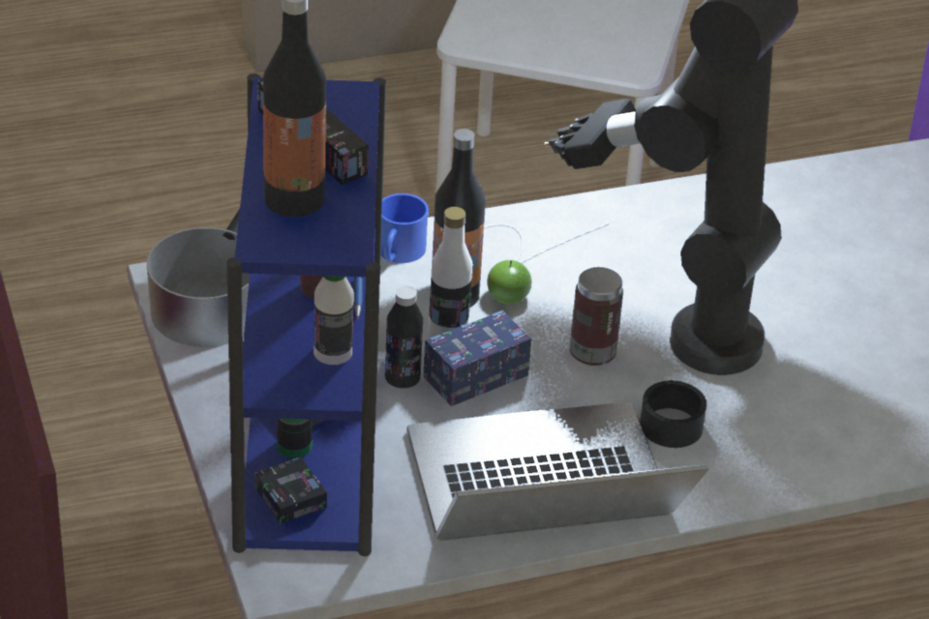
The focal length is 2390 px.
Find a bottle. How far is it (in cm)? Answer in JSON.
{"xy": [333, 320], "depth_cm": 309.3}
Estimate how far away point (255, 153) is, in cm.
309.0
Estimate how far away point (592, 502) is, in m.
3.195
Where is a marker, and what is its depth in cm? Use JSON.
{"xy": [357, 295], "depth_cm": 323.6}
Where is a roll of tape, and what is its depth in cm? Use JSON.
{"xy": [673, 427], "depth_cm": 340.2}
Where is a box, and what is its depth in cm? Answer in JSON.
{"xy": [476, 358], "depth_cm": 344.7}
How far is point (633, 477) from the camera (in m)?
3.106
